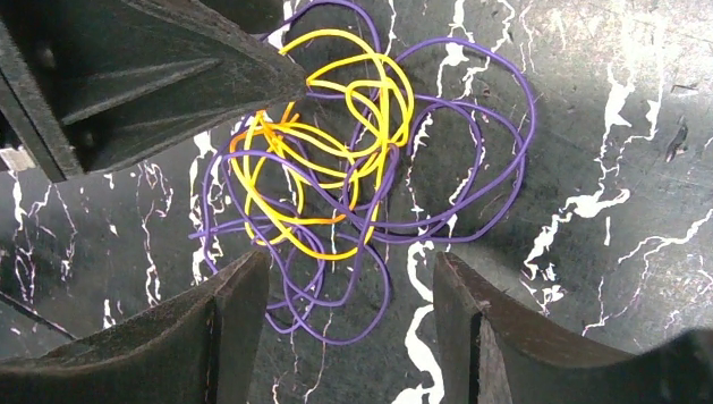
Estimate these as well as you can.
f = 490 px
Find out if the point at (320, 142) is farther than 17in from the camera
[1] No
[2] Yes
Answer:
1
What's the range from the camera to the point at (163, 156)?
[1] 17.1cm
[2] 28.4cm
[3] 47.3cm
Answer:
2
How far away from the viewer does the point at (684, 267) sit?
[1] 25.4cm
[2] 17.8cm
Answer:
2
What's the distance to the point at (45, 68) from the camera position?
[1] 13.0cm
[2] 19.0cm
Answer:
1
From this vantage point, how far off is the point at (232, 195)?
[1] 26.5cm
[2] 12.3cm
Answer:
1
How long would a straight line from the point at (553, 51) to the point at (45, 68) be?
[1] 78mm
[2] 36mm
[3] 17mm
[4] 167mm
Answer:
4
